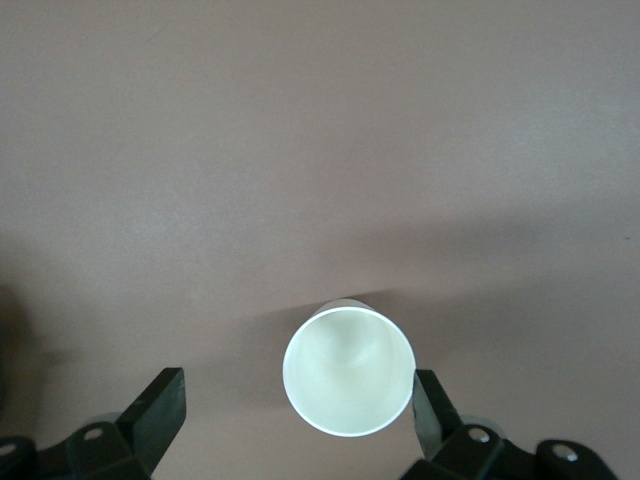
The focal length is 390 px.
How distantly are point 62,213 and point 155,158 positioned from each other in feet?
0.287

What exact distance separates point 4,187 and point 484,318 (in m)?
0.394

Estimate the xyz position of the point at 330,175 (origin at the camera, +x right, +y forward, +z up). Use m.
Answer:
(0.006, 0.301, 0.053)

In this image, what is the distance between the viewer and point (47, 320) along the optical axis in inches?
12.21

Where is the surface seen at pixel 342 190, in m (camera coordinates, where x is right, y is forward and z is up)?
(0.015, 0.301, 0.042)

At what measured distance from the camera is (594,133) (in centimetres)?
29.6

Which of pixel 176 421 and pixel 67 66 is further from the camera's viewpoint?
pixel 67 66

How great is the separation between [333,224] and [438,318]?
0.111 meters

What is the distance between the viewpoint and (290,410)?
0.309 meters

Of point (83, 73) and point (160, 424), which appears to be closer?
point (160, 424)

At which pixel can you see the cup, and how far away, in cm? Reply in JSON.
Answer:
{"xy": [349, 375], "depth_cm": 29.4}

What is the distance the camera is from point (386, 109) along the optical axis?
0.978 ft

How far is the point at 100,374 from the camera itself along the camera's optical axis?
0.311 metres

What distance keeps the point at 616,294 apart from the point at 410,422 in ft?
0.625

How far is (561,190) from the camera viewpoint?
0.978 feet

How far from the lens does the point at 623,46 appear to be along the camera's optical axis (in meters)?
0.293

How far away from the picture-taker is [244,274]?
305 millimetres

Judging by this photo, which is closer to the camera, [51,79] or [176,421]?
[176,421]
